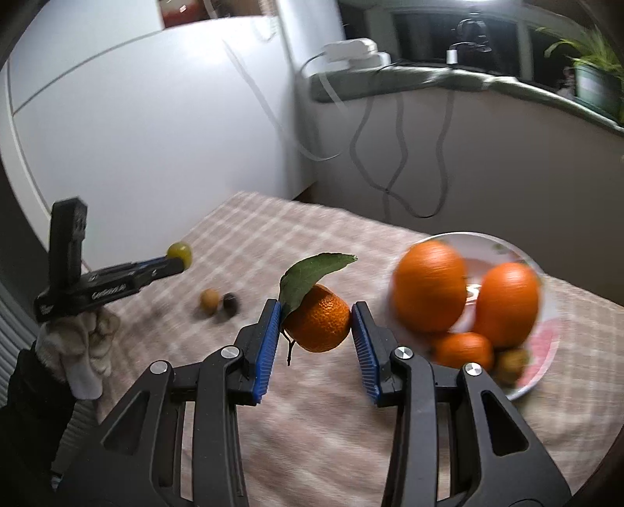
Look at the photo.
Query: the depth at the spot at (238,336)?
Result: 8.9 centimeters
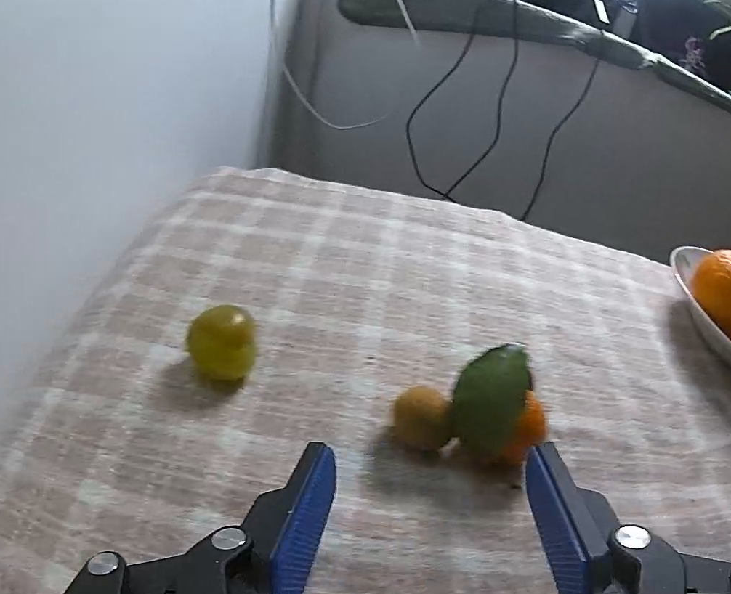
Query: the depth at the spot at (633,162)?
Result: 56.0 centimeters
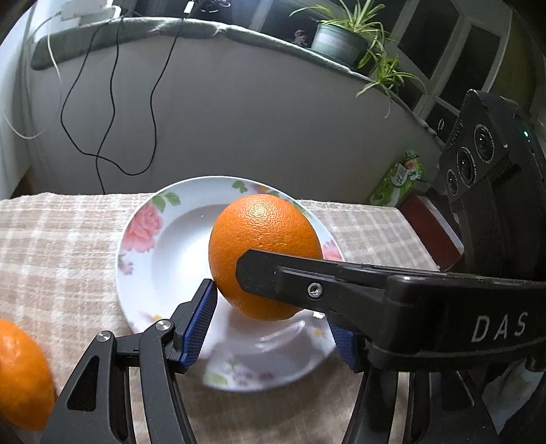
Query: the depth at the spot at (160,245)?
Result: 14.8 centimeters
